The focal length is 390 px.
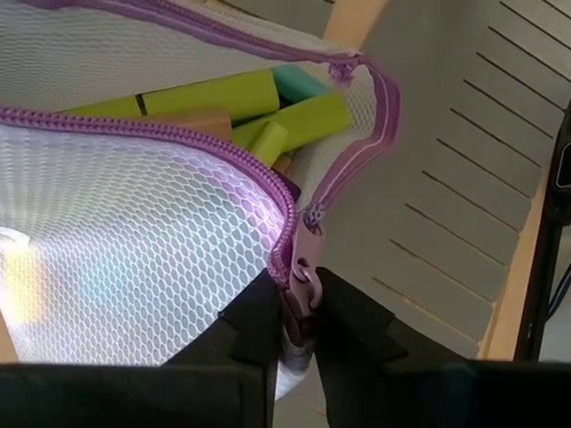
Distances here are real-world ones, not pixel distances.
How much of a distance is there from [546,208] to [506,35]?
0.16 metres

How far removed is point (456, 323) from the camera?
29.6 cm

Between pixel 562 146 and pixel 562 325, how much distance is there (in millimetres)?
153

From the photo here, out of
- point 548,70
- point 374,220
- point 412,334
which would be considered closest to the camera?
point 412,334

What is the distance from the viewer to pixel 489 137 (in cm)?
33.9

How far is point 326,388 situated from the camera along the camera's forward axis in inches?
3.43

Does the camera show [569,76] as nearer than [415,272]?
No

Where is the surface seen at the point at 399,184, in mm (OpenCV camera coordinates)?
(87, -22, 306)

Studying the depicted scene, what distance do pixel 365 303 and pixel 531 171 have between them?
1.085 feet

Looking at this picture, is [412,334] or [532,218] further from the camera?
[532,218]

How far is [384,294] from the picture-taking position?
0.28m

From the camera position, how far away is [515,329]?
31.0 cm

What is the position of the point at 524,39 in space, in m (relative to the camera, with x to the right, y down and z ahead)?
(0.219, -0.161, 0.373)

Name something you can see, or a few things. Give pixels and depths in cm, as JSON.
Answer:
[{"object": "slider", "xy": [301, 276], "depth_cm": 9.0}]

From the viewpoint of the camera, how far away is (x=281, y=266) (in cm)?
8.9

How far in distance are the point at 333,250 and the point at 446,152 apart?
5.12 inches

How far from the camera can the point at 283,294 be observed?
0.09 m

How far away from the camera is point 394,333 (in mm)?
69
